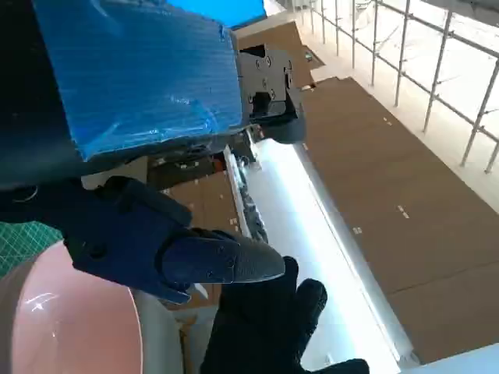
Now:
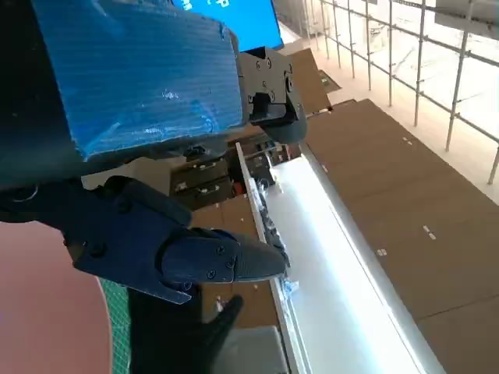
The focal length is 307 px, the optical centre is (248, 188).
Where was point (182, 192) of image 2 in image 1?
[160, 167]
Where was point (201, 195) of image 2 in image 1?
[180, 171]
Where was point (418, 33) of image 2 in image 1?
[403, 10]
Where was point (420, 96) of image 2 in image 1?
[402, 76]
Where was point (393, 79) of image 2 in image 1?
[376, 57]
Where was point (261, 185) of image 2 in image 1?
[241, 162]
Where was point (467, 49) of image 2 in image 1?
[450, 30]
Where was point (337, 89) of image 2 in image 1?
[320, 65]
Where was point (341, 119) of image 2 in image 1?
[324, 98]
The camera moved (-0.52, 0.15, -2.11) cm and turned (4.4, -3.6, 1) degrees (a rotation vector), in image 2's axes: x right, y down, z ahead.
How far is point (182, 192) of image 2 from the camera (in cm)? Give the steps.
Same point in image 1: (160, 167)
Lens distortion: small
With the camera's turn undone = (160, 167) rotated by (-4.4, 3.6, -1) degrees = (181, 192)
Parallax in x = 181 - 182 = -1 px, too small to triangulate
Depth ~ 304.0 cm
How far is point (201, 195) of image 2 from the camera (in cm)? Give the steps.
Same point in image 1: (180, 171)
Lens distortion: small
With the camera's turn undone = (180, 171) rotated by (-4.4, 3.6, -1) degrees = (200, 196)
Parallax in x = 200 - 201 = -1 px, too small to triangulate
Depth ~ 293.4 cm
